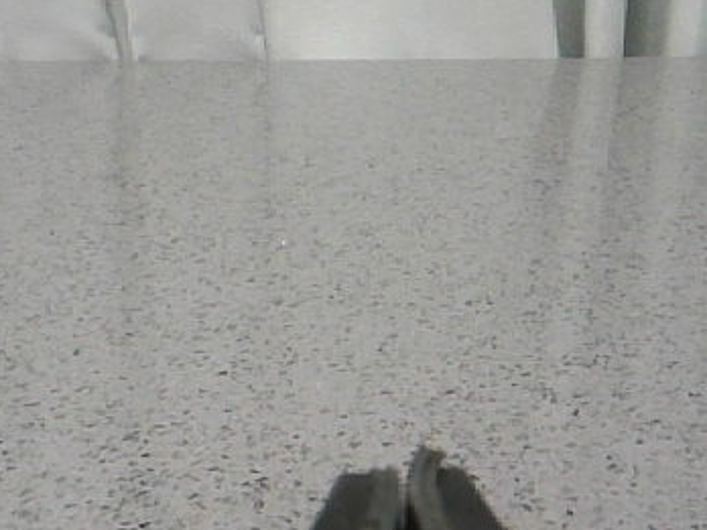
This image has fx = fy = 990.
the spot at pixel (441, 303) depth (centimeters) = 34
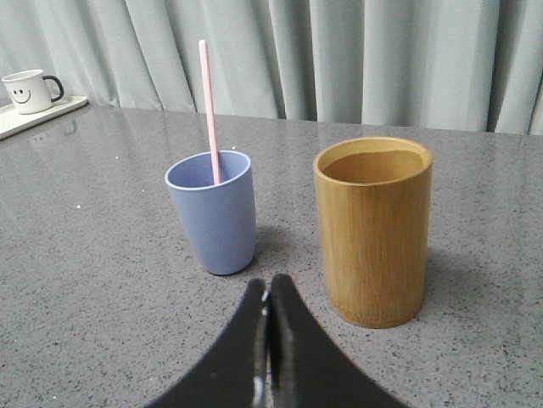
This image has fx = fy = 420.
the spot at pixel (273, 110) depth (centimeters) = 79
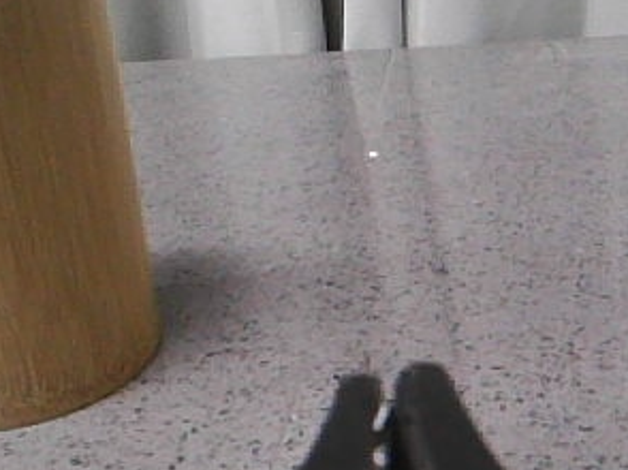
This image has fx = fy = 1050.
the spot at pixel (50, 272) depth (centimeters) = 30
